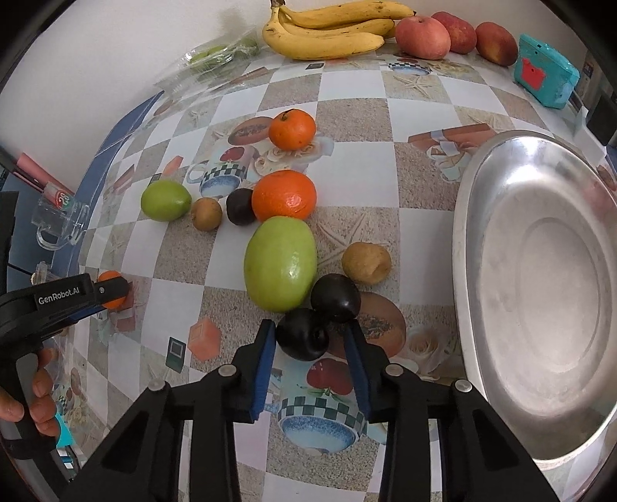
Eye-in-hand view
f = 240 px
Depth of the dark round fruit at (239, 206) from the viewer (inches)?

approximately 6.1 inches

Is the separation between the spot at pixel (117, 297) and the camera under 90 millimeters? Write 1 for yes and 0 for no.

0

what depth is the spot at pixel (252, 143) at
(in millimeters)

approximately 195 millimeters

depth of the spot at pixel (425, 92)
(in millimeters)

approximately 165 millimeters

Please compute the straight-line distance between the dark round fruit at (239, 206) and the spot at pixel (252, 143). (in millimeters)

approximately 85 millimeters

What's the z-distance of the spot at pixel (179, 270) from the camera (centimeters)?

approximately 17.3 centimeters

